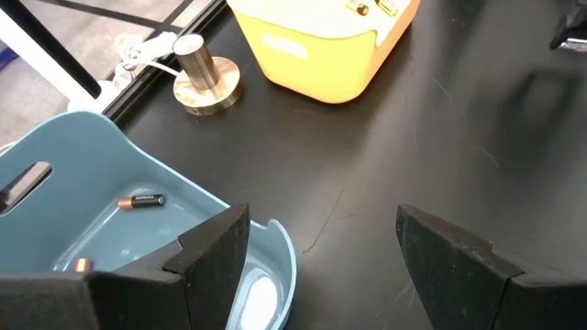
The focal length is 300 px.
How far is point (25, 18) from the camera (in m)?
1.441
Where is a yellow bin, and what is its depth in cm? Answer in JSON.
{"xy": [321, 46], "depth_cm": 33.6}
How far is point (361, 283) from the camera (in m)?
0.295
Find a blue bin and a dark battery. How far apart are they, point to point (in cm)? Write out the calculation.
Blue bin: pixel (66, 225), depth ≈ 33.2 cm
Dark battery: pixel (145, 201), depth ≈ 35.4 cm
Difference in the image plane ≈ 8.2 cm
Depth difference = 35.4 - 33.2 = 2.2 cm
Straight-line distance = √(difference in the image plane² + depth difference²) = √(8.2² + 2.2²) = 8.5 cm
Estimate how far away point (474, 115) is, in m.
0.383
